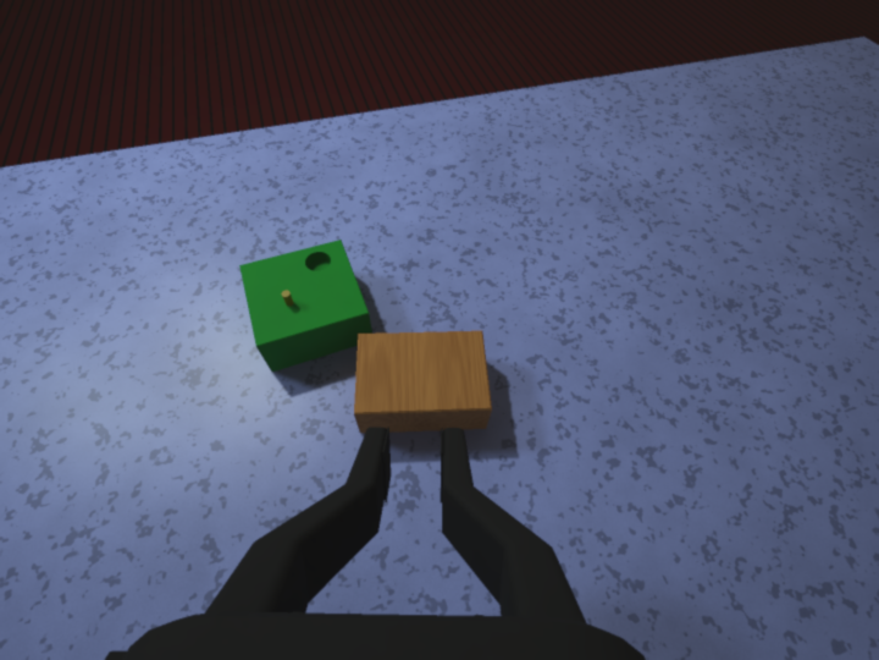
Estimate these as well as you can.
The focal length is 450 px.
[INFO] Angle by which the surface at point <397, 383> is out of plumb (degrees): 90
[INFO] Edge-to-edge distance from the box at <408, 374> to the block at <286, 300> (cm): 1.0
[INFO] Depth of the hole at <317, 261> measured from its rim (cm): 0.7
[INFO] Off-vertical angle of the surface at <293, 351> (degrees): 0
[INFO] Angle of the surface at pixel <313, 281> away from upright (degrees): 90
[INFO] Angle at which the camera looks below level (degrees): 57
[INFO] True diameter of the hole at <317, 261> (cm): 1.6
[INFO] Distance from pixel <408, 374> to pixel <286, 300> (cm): 8.2
